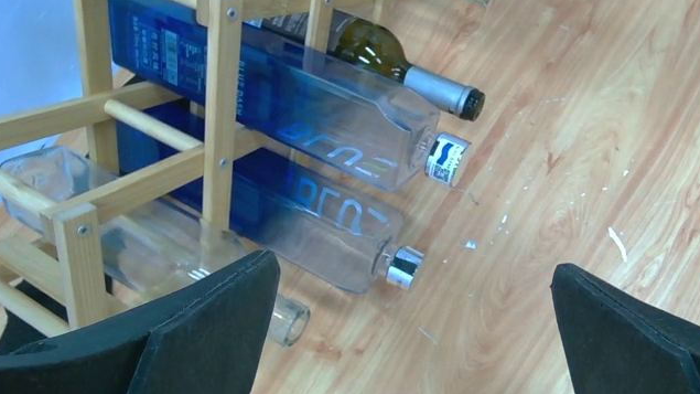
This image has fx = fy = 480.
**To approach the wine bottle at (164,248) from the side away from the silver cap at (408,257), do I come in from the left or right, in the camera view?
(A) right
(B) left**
B

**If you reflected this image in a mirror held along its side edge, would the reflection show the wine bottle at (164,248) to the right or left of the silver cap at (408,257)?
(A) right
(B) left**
A

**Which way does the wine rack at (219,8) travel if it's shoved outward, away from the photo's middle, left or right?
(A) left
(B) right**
A

